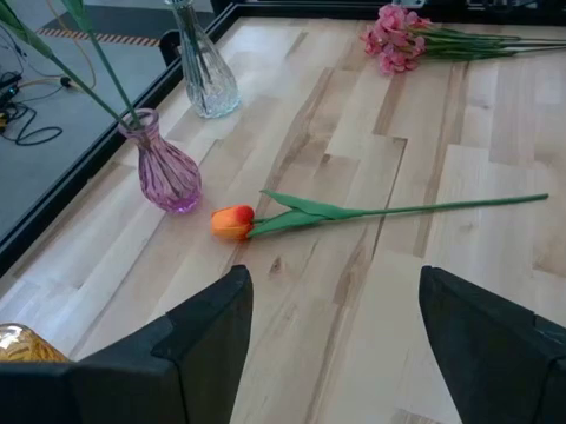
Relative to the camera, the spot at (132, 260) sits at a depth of three hundred ninety-three millimetres.
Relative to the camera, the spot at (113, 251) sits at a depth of four hundred five millimetres.
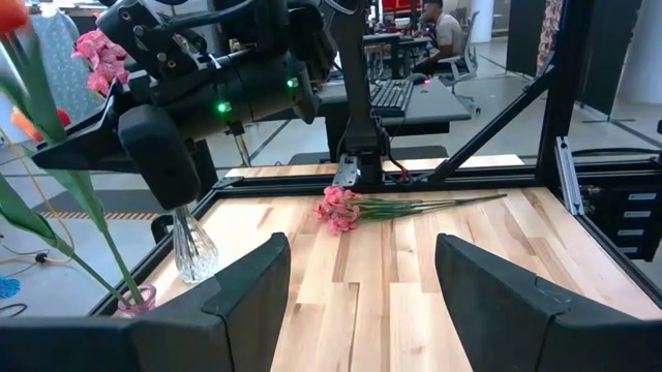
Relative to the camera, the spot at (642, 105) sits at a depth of three thousand five hundred fifty-one millimetres.
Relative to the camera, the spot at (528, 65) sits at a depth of four thousand eight hundred thirteen millimetres.
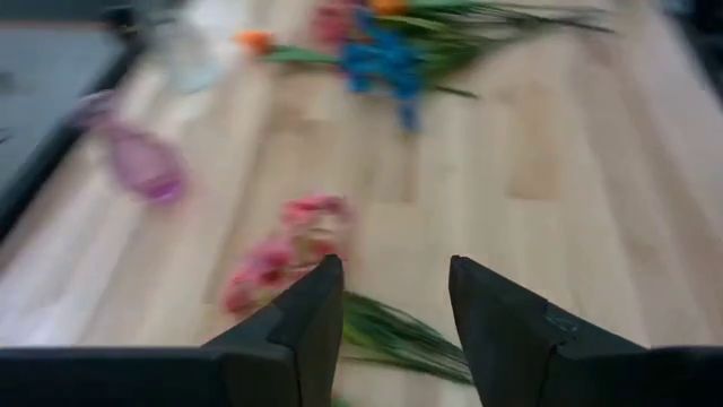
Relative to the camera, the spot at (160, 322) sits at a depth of three hundred five millimetres.
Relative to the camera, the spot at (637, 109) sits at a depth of three hundred ninety millimetres.
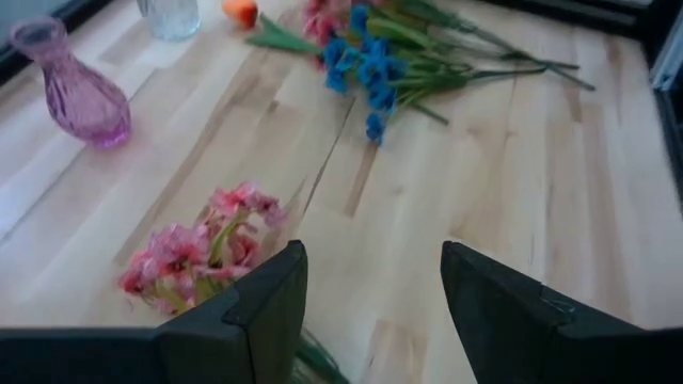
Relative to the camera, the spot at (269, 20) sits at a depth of four hundred forty-four millimetres.
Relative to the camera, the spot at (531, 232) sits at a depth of three hundred twenty-seven millimetres.
